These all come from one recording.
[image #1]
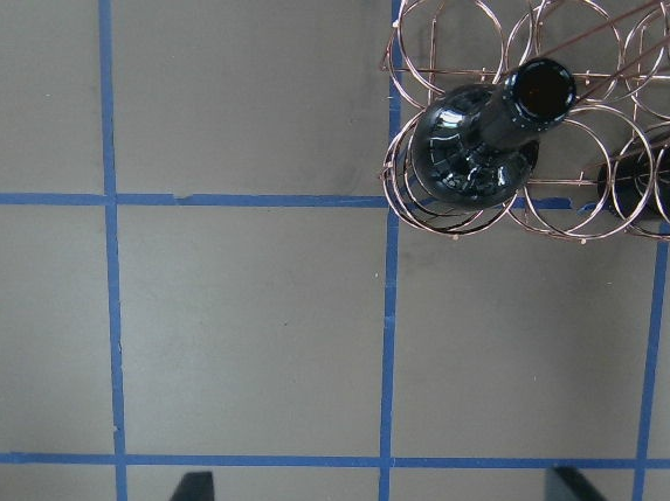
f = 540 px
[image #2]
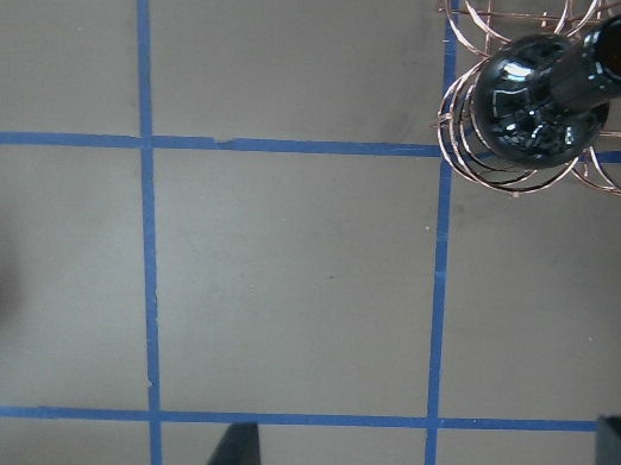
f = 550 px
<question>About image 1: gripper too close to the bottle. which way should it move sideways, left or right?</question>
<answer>left</answer>
